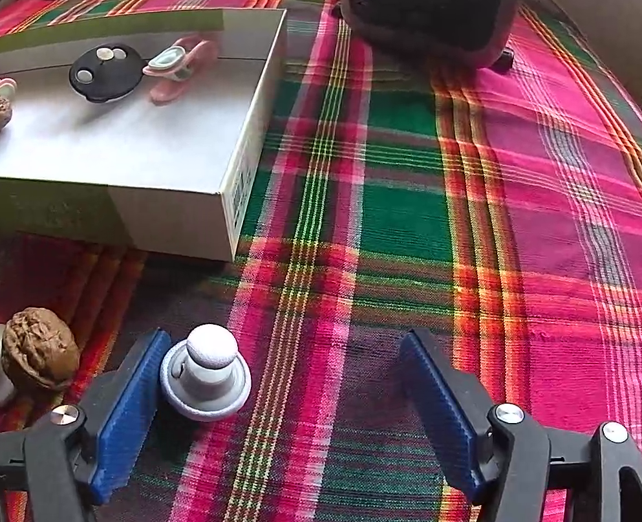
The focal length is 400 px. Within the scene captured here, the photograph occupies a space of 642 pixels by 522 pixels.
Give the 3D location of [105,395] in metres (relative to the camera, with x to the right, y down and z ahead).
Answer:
(-0.049, 0.032, 0.079)

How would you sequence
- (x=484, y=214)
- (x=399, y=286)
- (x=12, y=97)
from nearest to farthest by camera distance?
(x=399, y=286)
(x=484, y=214)
(x=12, y=97)

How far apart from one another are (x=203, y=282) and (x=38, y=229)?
2.93 inches

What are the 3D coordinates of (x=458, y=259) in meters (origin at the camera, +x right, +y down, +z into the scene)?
(0.054, 0.000, 0.150)

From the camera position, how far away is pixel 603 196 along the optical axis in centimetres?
18.0

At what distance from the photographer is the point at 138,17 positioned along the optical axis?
0.191 metres

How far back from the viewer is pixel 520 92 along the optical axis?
229 mm

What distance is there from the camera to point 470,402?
0.082 m

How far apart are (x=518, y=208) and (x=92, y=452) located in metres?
0.183

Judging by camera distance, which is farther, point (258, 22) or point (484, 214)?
point (258, 22)

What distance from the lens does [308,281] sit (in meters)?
0.140

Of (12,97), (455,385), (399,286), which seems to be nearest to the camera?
(455,385)

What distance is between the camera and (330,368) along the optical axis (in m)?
0.123

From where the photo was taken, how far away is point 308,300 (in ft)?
0.445

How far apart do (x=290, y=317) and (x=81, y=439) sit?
0.259 ft

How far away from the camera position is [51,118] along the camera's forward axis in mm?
182

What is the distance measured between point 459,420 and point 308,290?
0.242 feet

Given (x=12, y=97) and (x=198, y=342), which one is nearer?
(x=198, y=342)

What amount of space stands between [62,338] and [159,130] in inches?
4.66

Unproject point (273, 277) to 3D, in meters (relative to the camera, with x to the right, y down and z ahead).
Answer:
(-0.017, 0.006, 0.139)

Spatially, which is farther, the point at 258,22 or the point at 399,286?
the point at 258,22

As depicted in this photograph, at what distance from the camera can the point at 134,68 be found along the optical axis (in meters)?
0.189

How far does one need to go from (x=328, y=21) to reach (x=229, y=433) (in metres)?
0.283
